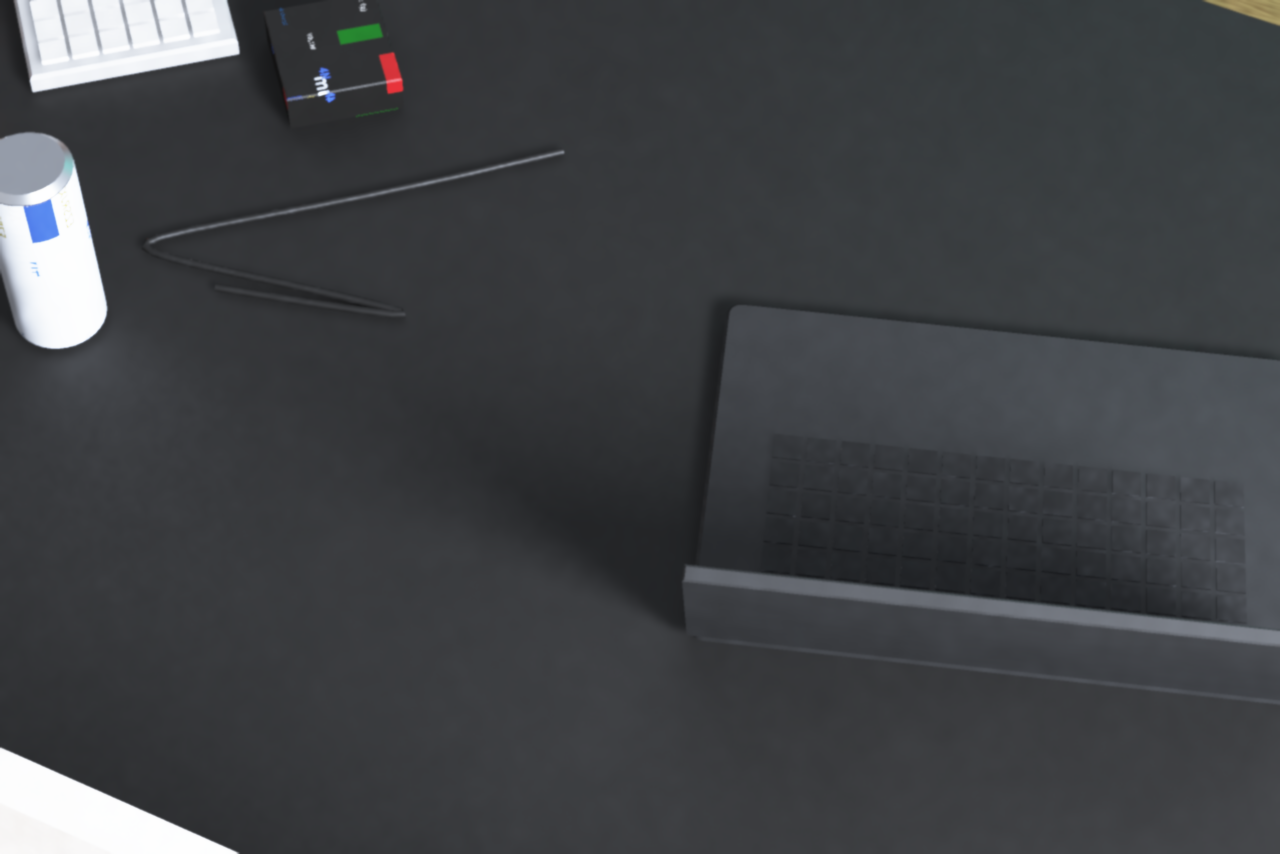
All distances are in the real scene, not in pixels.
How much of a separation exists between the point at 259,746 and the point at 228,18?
51.8 centimetres

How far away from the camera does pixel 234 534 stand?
144.2cm

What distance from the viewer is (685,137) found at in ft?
5.323

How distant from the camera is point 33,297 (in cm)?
147.2

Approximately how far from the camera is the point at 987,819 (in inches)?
53.11

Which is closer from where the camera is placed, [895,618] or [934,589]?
[895,618]

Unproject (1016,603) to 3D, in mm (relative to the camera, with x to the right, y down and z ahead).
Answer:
(172, 81, 1194)

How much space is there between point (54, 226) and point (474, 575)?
298mm

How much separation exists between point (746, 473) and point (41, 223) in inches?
16.15

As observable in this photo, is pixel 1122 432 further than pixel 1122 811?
Yes

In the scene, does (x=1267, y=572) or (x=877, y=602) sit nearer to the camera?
(x=877, y=602)

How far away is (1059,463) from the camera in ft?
4.816

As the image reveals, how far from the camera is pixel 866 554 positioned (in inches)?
56.27

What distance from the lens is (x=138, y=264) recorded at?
5.096 ft

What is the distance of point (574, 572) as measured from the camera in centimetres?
143.2

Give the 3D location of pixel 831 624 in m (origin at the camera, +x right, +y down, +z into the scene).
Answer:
(0.094, 0.097, 1.290)

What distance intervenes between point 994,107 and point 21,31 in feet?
2.014
